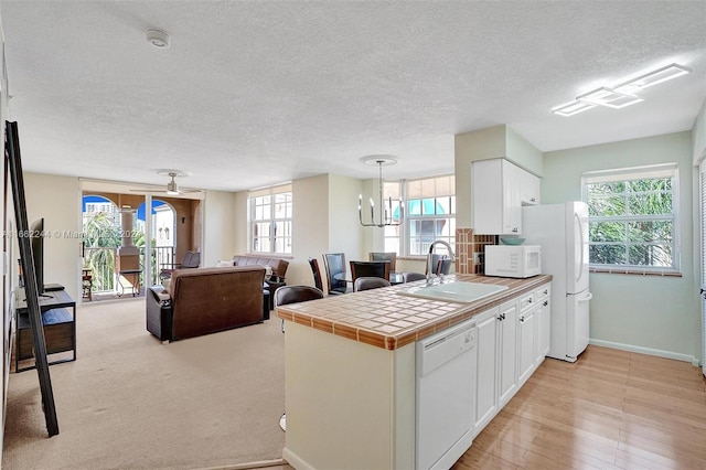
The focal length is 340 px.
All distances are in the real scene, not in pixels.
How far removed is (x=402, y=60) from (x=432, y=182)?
411 centimetres

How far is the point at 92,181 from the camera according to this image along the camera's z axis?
6469 mm

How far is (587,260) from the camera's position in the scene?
3.79 m

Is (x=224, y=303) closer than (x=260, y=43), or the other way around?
(x=260, y=43)

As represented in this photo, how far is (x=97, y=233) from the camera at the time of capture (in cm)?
678

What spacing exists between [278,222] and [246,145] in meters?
3.54

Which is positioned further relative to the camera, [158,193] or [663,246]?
[158,193]

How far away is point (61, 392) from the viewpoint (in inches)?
112

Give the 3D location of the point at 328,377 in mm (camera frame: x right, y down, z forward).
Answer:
(-127, 732, 1735)

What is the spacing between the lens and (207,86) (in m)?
2.53

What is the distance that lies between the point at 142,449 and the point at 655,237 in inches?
204

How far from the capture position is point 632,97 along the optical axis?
2703 millimetres

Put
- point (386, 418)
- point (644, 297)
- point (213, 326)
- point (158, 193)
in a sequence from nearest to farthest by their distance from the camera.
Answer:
1. point (386, 418)
2. point (644, 297)
3. point (213, 326)
4. point (158, 193)

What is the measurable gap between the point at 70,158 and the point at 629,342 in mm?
7580

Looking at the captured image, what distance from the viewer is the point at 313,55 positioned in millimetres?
2082

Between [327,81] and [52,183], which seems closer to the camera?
[327,81]

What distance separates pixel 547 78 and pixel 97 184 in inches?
298

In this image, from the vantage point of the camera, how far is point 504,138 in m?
3.38

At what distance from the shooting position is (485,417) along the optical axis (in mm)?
2250

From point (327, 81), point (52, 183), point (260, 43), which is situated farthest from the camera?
point (52, 183)

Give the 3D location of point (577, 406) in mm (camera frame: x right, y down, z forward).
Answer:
(1734, 1325, 2617)

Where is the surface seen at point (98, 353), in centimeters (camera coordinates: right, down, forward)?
(-284, 133, 379)

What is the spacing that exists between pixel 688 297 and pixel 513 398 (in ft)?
7.96
